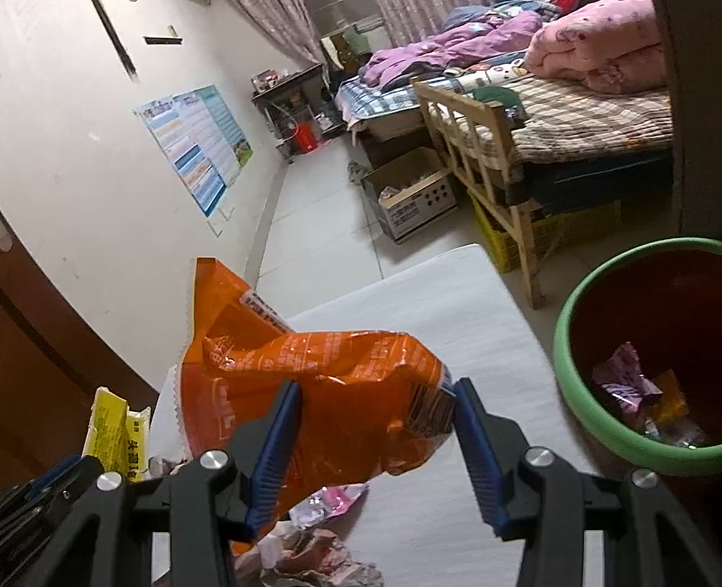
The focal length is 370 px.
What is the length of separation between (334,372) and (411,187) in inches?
49.68

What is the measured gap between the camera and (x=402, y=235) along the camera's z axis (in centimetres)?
139.1

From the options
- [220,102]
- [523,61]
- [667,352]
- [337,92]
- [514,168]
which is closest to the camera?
[667,352]

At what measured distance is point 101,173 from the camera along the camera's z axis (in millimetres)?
895

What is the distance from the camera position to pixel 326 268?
1.522 m

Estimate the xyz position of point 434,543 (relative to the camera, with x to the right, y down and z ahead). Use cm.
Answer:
(5.3, 18.8, 22.9)

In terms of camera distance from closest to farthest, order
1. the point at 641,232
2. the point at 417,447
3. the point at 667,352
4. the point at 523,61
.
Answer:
the point at 417,447 → the point at 667,352 → the point at 641,232 → the point at 523,61

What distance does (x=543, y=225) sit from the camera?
2.559 ft

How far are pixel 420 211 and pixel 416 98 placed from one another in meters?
0.445

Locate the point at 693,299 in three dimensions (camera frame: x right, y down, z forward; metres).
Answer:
(0.357, 0.007, 0.281)

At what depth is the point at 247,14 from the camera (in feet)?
8.580

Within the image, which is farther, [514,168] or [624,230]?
[624,230]

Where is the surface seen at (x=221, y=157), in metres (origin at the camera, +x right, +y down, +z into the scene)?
(-0.768, -0.743, 1.847)

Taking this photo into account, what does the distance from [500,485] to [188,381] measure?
0.105 m

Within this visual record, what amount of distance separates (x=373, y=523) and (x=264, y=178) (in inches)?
96.75

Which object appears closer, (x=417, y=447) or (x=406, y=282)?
(x=417, y=447)

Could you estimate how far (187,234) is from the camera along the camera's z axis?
4.248 feet

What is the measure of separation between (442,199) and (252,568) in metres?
1.322

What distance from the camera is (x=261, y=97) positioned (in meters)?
2.908

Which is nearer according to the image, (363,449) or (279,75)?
(363,449)

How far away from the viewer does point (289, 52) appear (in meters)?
2.896

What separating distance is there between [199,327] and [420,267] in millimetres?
387

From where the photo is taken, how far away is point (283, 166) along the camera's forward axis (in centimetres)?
299.4
